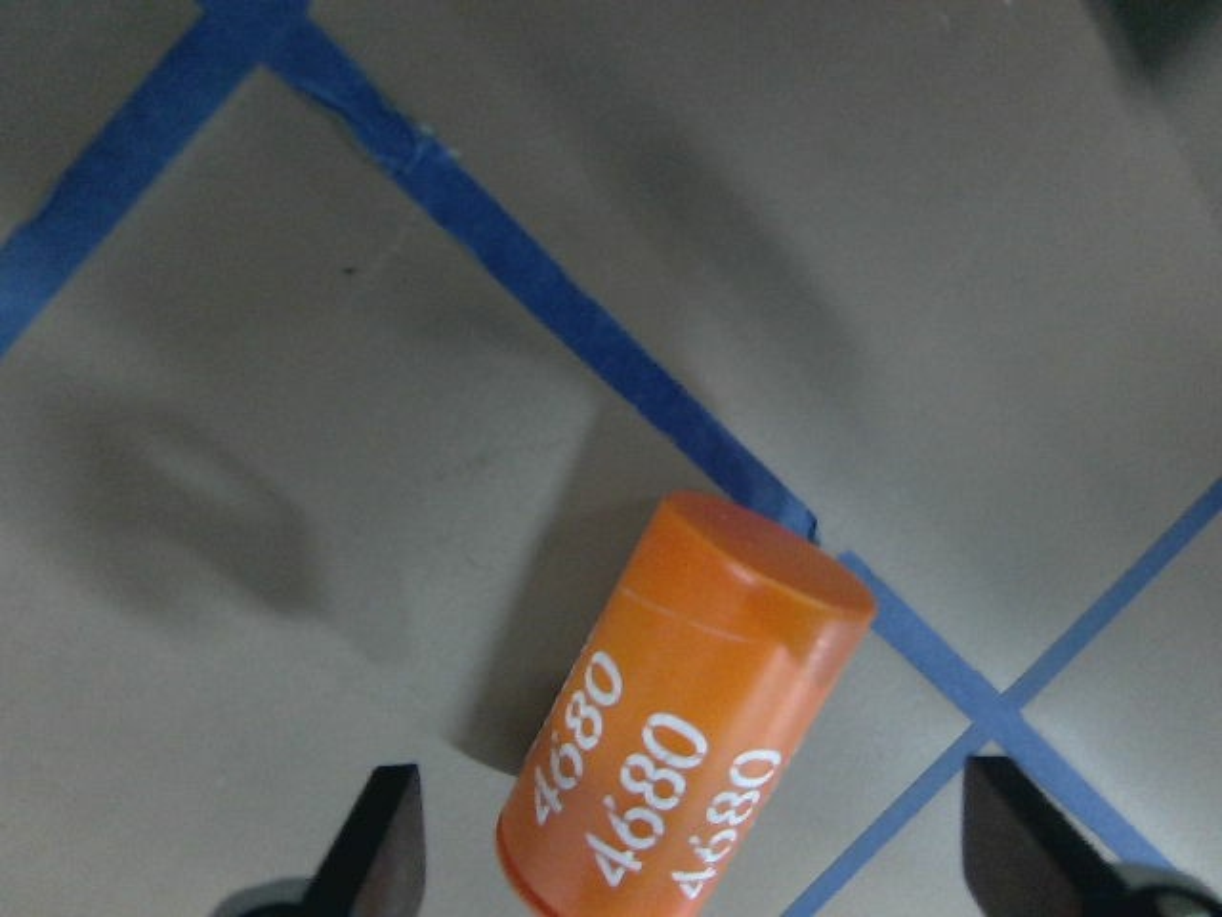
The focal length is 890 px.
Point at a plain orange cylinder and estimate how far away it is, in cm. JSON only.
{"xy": [732, 625], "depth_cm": 15.8}
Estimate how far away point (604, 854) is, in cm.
16.7
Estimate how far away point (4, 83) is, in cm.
13.2
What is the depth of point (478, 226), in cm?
15.9
